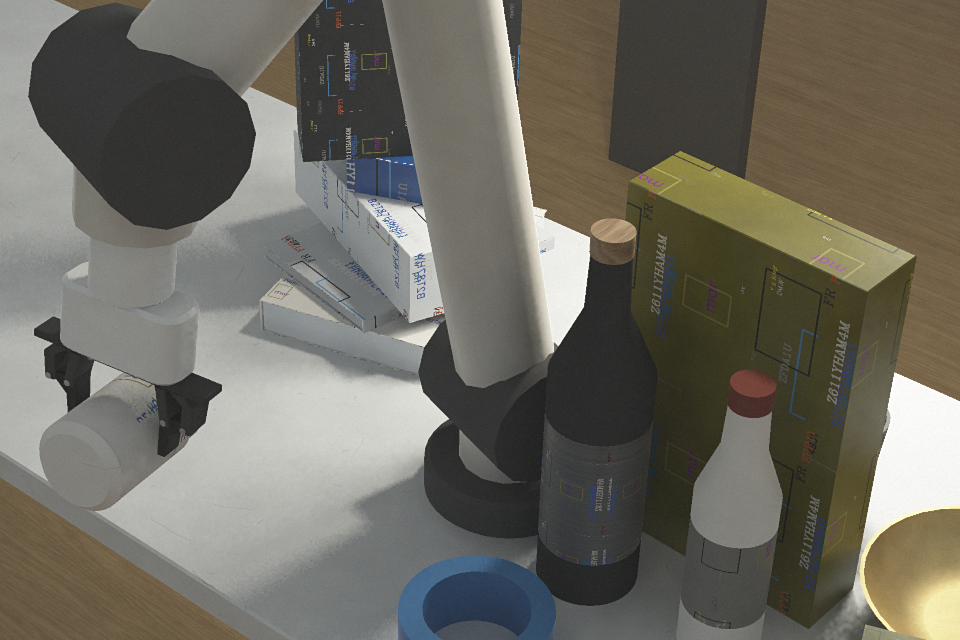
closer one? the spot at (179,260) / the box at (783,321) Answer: the box at (783,321)
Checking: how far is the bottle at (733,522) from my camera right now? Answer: about 1.24 m
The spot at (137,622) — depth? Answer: about 2.45 m
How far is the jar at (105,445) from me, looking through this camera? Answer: about 1.18 m
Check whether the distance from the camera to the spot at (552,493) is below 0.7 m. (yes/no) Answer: no
